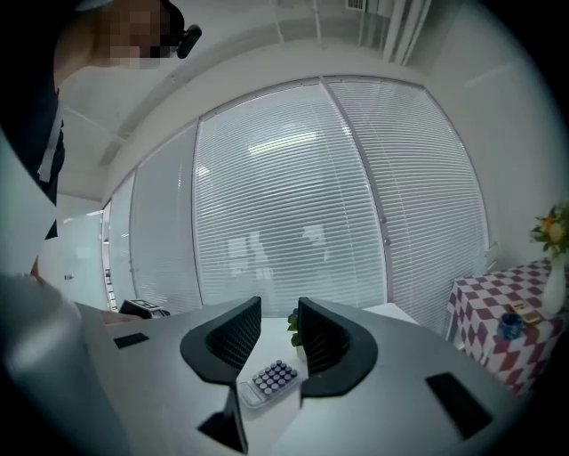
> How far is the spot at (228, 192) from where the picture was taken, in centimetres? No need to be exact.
75 cm
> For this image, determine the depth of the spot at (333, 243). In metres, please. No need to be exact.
0.62 m
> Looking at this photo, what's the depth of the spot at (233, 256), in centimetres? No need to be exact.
71 cm
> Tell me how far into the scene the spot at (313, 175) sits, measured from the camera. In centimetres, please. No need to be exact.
66 cm
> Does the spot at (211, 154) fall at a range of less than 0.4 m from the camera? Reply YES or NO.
NO
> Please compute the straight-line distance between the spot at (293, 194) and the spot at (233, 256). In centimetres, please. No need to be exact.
47 cm
